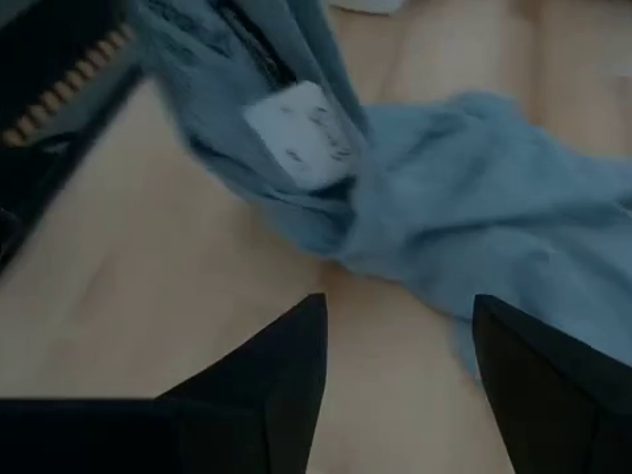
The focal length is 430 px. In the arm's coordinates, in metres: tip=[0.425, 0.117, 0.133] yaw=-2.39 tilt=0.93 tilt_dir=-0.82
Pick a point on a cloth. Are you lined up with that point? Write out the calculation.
Cloth: pixel (472, 211)
Where the gripper would land if lowered straight down: (381, 416)
Gap right in the picture ≈ 0.058 m
Gap up in the picture ≈ 0.115 m
Picture right, in the arm's axes = (cos(yaw), sin(yaw)) = (cos(-2.39), sin(-2.39)) = (-0.731, -0.683)
Picture up, in the arm's axes = (-sin(yaw), cos(yaw)) = (0.683, -0.731)
Move = gap right · picture right + gap up · picture up = 0.058 · (-0.731, -0.683) + 0.115 · (0.683, -0.731) = (0.036, -0.124) m
New position = tip + move = (0.425, 0.117) + (0.036, -0.124) = (0.461, -0.007) m
Length of the move = √(0.036² + (-0.124)²) = 0.129 m
Lined up (within 0.02 m)? 0.129 ≥ 0.02, so no
